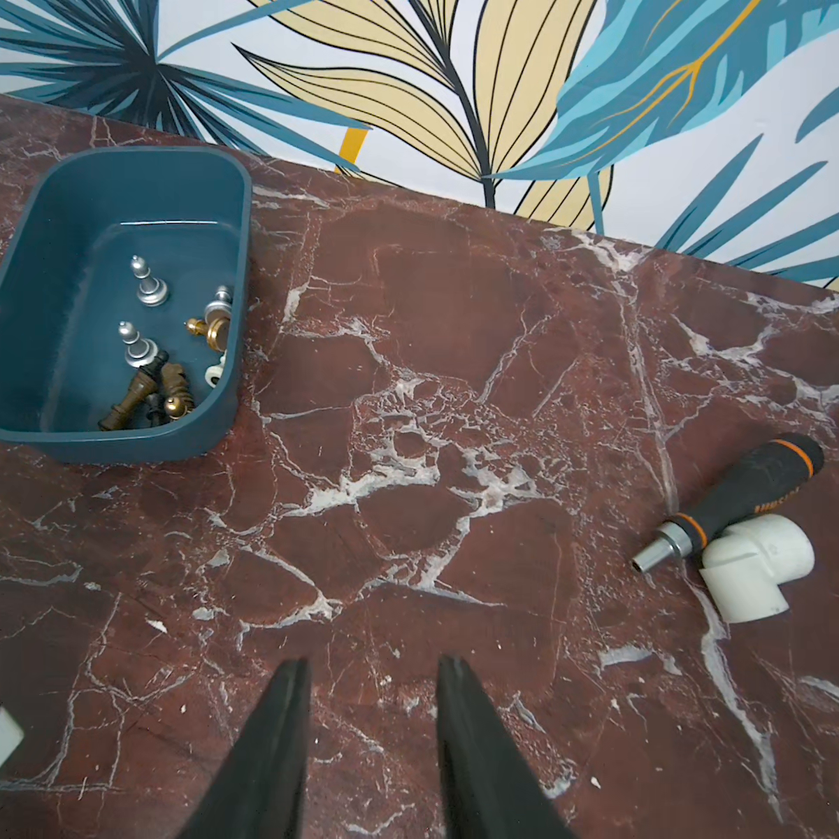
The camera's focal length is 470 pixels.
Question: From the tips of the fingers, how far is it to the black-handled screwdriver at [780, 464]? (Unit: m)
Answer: The gap is 0.351 metres.

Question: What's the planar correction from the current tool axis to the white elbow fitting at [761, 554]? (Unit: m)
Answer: Move 0.237 metres right and 0.112 metres down.

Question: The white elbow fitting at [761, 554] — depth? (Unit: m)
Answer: 0.286 metres from the camera.

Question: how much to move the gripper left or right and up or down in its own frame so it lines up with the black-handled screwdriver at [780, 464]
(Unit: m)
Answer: Go 0.272 metres right and 0.081 metres down.

